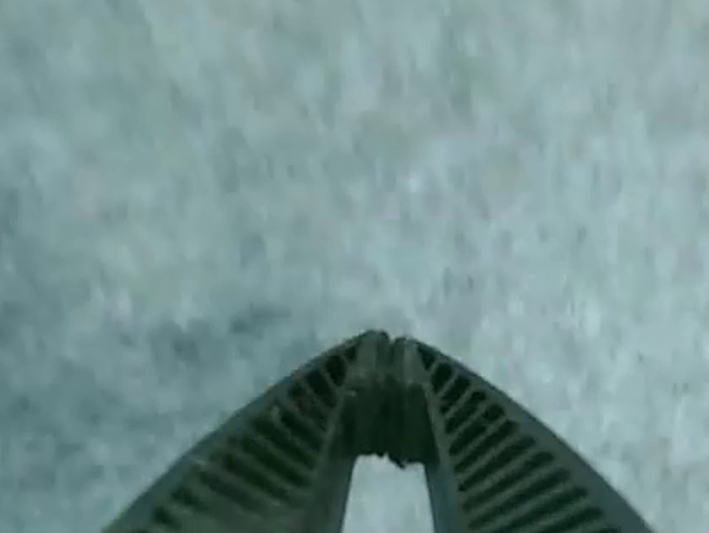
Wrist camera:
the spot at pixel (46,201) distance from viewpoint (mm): 141
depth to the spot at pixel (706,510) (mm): 134
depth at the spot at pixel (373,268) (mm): 139
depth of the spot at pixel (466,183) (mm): 140
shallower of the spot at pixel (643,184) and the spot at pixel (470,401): spot at pixel (470,401)
